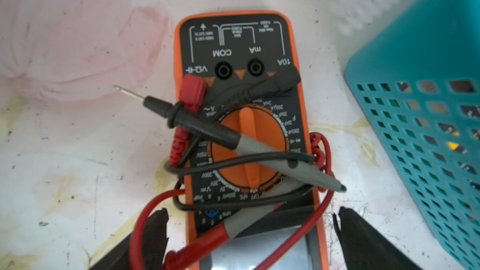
> Please report the left/right offset of the turquoise basket at 445,101 from the gripper. Answer in cm. Reply in plain English.
With respect to the gripper tips, the lateral displacement of the turquoise basket at 445,101 is 8.1 cm right.
> How far is the turquoise basket at 445,101 in front of your fingers, counting only the direction they point? Answer in cm. Reply in plain English.
In the pointing direction, the distance still to close between the jaws and the turquoise basket at 445,101 is 0.9 cm.
